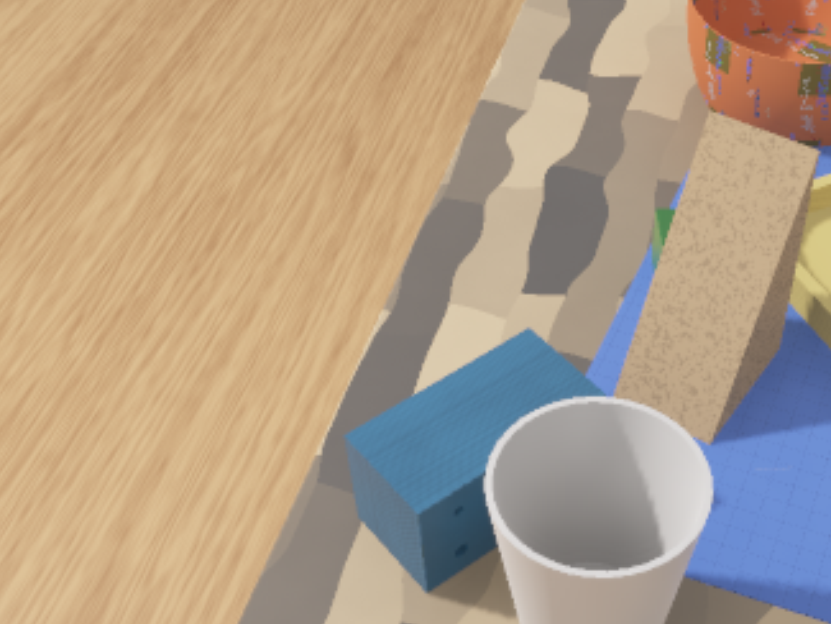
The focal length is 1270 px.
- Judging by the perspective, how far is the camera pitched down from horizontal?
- 44 degrees
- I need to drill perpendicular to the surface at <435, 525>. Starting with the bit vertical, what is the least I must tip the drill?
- 90 degrees
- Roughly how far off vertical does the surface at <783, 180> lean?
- 31 degrees
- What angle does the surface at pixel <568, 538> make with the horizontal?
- 82 degrees
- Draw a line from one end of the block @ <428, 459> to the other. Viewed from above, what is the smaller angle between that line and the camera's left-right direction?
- 36 degrees
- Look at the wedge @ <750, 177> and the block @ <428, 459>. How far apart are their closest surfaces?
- 1.5 inches
